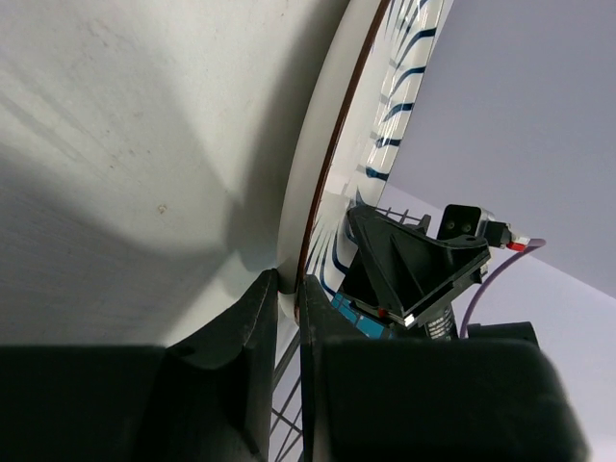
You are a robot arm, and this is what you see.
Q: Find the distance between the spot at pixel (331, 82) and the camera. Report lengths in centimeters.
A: approx. 11.9 cm
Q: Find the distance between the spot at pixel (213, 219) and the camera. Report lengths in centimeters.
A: approx. 11.8 cm
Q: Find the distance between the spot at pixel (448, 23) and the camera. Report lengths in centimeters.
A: approx. 53.3 cm
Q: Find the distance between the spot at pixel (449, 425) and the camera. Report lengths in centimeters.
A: approx. 3.0 cm
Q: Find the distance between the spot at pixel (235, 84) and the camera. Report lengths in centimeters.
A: approx. 9.1 cm
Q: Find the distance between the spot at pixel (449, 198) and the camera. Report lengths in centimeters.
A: approx. 92.9 cm
